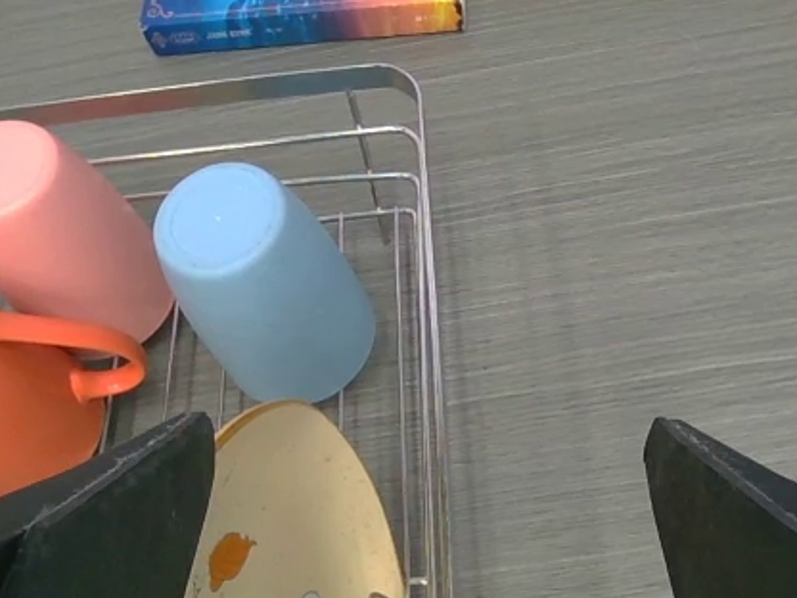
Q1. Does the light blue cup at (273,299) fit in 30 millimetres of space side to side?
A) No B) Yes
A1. A)

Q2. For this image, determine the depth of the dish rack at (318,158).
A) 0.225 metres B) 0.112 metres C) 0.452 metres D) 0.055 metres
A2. C)

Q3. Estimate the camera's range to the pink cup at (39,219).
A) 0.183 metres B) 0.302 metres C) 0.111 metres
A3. B)

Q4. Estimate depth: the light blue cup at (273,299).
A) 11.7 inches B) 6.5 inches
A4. A)

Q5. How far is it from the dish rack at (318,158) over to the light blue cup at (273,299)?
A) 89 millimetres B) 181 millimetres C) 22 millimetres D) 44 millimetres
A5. B)

